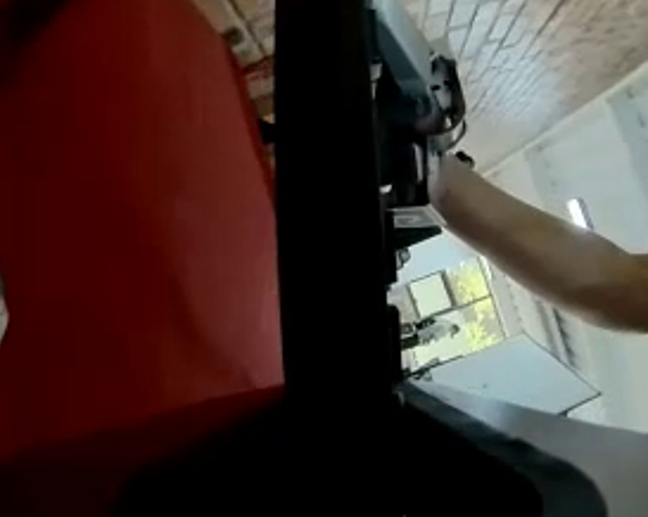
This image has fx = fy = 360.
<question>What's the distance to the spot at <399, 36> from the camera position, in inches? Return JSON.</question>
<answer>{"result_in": 6.6}</answer>
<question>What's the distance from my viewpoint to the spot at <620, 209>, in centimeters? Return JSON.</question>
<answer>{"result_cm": 255.6}</answer>
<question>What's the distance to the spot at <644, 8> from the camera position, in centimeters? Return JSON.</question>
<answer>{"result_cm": 68.2}</answer>
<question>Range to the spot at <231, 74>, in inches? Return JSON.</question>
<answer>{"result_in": 18.9}</answer>
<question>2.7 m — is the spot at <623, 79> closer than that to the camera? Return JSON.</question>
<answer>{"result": true}</answer>
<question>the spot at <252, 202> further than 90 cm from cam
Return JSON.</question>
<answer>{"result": false}</answer>
